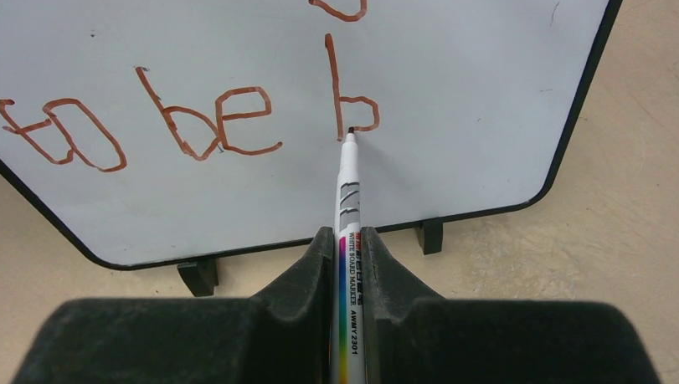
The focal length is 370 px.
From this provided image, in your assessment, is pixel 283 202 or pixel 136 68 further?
pixel 283 202

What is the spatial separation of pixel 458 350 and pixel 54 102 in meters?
0.200

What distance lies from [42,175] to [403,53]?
194 mm

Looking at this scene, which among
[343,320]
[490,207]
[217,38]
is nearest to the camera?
[343,320]

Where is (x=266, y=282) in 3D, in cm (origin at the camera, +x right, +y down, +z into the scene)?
(-5.2, 6.5, 26.2)

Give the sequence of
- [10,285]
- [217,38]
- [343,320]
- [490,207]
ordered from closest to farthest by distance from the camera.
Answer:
1. [343,320]
2. [217,38]
3. [490,207]
4. [10,285]

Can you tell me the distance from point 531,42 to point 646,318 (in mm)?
242

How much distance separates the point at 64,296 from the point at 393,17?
0.931 feet

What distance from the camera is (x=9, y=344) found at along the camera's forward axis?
0.833 ft

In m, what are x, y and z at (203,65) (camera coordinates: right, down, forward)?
(-0.057, -0.053, 0.155)

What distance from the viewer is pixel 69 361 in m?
0.031

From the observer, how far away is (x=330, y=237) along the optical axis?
128mm

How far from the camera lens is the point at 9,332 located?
0.838 ft

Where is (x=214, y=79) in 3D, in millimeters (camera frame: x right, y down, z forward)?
(-54, -49, 160)

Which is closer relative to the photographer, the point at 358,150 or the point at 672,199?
the point at 358,150

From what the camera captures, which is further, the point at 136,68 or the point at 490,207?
the point at 490,207

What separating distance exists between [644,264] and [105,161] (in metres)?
0.368

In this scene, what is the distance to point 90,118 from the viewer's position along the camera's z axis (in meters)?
0.171

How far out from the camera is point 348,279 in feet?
0.376

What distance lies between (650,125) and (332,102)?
0.934 ft

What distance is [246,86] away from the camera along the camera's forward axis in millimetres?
162

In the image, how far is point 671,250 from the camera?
269 mm

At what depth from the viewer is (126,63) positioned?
0.154m
